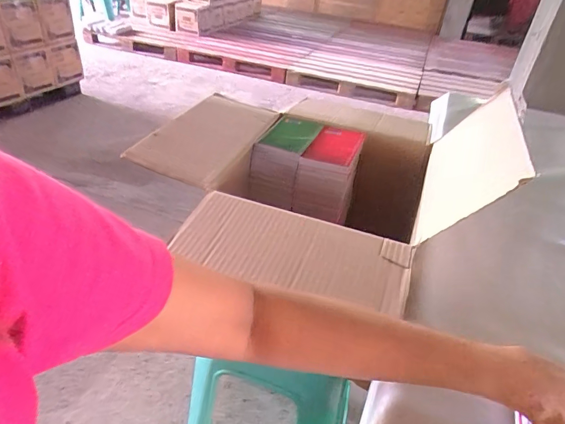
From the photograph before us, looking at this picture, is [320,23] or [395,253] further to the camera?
[320,23]

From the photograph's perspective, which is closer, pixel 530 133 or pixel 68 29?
pixel 530 133

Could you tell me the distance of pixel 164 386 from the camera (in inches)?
44.92

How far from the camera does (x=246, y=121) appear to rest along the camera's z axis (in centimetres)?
68.6

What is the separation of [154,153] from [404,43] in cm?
237.5

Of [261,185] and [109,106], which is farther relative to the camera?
[109,106]

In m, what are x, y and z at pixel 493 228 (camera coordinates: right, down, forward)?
(0.258, 0.020, 0.493)

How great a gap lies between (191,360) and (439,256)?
936 mm

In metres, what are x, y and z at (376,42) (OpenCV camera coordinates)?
(0.597, -1.083, 2.548)

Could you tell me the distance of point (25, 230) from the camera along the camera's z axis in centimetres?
17.3

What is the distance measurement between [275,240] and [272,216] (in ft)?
0.116

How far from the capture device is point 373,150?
648mm

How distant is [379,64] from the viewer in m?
2.617

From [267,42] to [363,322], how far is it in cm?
271.5

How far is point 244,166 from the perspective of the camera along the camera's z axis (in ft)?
2.121

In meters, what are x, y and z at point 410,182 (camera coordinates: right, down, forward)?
(0.212, -0.049, 0.663)

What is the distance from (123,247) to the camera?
0.226 m

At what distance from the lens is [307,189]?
2.086 feet

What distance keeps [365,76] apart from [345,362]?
2590 mm

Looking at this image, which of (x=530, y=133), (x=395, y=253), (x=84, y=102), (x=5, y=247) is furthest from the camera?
(x=84, y=102)

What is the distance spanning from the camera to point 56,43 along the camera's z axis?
2106 millimetres

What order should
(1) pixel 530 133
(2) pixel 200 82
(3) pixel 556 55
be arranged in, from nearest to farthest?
(1) pixel 530 133
(3) pixel 556 55
(2) pixel 200 82

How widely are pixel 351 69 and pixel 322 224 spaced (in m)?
2.442
